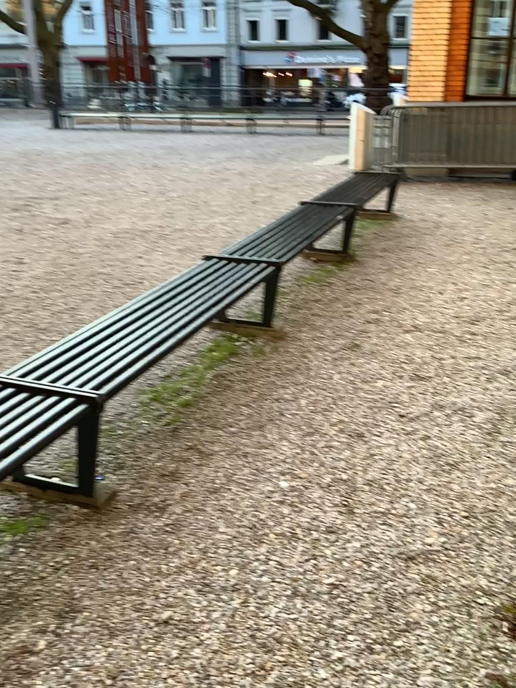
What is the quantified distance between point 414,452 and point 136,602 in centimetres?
141

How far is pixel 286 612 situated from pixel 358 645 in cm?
25

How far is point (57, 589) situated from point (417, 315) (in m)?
3.18

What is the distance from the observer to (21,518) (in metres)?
2.69

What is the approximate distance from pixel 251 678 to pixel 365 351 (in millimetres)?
2476

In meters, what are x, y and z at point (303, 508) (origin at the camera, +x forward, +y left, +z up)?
(2.71, -0.18, -0.64)

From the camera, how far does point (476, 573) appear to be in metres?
2.35

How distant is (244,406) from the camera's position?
3516 mm

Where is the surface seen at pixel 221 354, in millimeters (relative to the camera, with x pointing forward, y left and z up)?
(4150, 219, -62)

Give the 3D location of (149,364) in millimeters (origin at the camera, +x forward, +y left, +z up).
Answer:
(4032, 628, -117)

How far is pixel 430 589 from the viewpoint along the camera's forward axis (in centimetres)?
228

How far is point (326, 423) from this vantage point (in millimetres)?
3333

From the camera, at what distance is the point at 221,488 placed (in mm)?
2845

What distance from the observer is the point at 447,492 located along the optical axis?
9.17 ft

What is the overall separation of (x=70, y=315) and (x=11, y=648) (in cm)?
289

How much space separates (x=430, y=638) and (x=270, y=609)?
0.49 m

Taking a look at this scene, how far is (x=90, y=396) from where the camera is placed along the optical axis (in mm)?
2688

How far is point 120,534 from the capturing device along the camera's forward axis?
258cm
